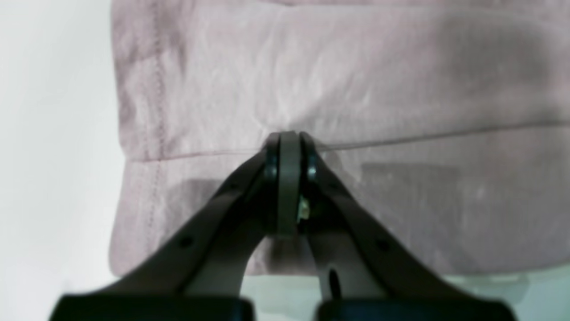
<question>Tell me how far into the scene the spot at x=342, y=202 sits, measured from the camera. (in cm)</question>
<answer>7.7</answer>
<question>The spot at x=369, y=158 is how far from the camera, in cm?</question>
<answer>13.2</answer>
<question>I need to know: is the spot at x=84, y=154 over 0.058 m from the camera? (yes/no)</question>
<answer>yes</answer>
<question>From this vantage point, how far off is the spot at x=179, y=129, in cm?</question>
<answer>13.8</answer>
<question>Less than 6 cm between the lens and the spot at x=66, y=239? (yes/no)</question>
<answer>no</answer>
